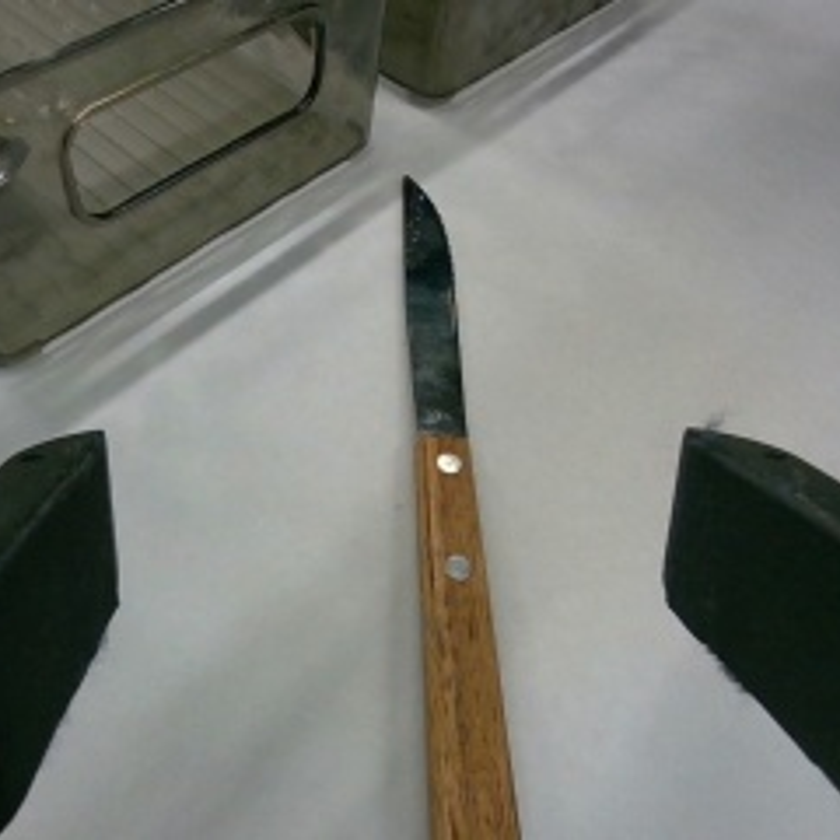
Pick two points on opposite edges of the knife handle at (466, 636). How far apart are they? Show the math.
Actual size ~ 1.4 cm
Endpoints: (426, 639), (492, 635)
Size in the image = sqrt((492 - 426)**2 + (639 - 635)**2) = 66 px
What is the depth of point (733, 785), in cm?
15.5
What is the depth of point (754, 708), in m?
0.164
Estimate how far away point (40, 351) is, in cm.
20.6
